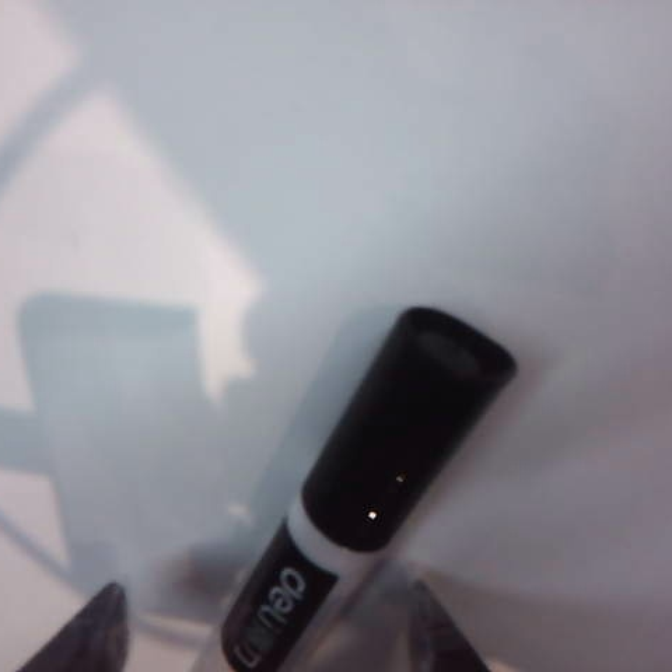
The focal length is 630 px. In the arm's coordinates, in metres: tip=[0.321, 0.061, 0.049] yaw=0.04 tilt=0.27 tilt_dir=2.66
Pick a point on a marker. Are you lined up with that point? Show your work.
Marker: pixel (437, 374)
Going straight down, the gripper lands at: (288, 532)
Gap right in the picture ≈ 0.023 m
Gap up in the picture ≈ 0.039 m
Picture right, in the arm's axes = (cos(yaw), sin(yaw)) = (cos(0.04), sin(0.04)) = (0.999, 0.040)
Picture up, in the arm's axes = (-sin(yaw), cos(yaw)) = (-0.040, 0.999)
Move = gap right · picture right + gap up · picture up = 0.023 · (0.999, 0.040) + 0.039 · (-0.040, 0.999) = (0.021, 0.040) m
Goal = tip + move = (0.321, 0.061) + (0.021, 0.040) = (0.342, 0.101) m
Length of the move = √(0.021² + 0.040²) = 0.045 m
Lined up (within 0.02 m)? 0.045 ≥ 0.02, so no
